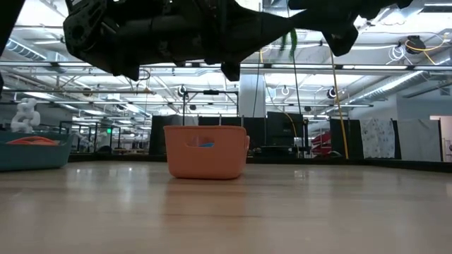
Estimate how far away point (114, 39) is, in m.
0.30
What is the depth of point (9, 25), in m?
0.38
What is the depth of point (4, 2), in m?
0.36
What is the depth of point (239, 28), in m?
0.25
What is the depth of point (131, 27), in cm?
27.4
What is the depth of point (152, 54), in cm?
27.9
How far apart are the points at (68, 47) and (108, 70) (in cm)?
5.3
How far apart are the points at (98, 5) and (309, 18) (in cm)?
25.8
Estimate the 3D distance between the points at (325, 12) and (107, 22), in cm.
28.6
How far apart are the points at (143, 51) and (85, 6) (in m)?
0.10
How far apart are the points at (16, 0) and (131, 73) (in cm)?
27.0
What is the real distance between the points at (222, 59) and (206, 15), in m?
0.07
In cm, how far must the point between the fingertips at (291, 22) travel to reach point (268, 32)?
2.9
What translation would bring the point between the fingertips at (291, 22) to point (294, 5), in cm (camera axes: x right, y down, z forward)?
0.8, -2.6, 1.4
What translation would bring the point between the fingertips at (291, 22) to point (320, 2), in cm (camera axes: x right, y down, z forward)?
3.4, -2.4, 0.3
